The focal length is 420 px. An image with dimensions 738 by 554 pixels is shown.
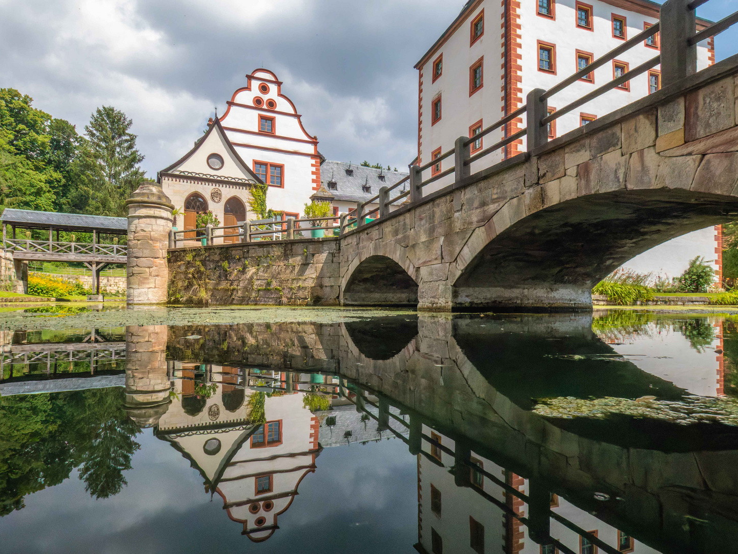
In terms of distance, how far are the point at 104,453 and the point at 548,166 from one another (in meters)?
5.67

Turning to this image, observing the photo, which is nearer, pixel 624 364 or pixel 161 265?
pixel 624 364

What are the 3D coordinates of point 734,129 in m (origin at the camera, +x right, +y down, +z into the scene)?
(2.85, -1.15, 3.37)

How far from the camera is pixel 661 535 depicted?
2.67 ft

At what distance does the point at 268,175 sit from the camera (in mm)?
31279

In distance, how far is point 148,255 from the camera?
14875mm

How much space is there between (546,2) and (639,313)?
14.7m

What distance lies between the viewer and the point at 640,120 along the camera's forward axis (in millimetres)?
4218

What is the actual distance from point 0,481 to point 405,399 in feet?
4.58

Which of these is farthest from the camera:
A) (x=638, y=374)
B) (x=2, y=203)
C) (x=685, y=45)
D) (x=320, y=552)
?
(x=2, y=203)

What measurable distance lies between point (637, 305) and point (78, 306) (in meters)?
18.5

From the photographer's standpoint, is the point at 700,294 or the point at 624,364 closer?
the point at 624,364

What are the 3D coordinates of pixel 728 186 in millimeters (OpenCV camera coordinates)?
(2845, -717, 3422)

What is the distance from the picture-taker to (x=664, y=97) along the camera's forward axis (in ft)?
12.8

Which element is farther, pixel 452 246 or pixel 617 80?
pixel 452 246

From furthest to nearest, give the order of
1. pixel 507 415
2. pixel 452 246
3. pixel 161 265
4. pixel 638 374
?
1. pixel 161 265
2. pixel 452 246
3. pixel 638 374
4. pixel 507 415

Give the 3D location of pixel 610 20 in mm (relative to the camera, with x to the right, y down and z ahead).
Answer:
(10690, -11337, 18998)

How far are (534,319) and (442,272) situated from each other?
1.85m

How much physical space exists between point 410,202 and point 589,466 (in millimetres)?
8178

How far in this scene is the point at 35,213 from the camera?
93.9 ft

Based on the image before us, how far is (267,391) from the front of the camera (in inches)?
81.8

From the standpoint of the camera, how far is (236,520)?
87 cm

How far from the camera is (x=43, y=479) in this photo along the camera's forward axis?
1.01m
